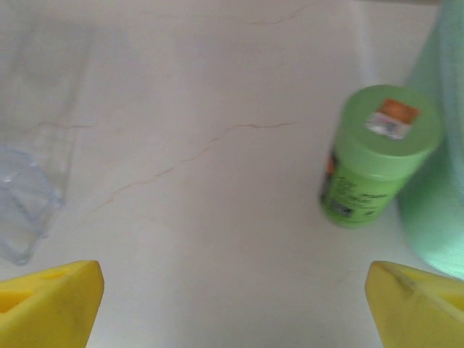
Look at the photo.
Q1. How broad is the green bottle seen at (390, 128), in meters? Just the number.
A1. 0.051

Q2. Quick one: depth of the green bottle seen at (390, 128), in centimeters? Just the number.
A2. 14.4

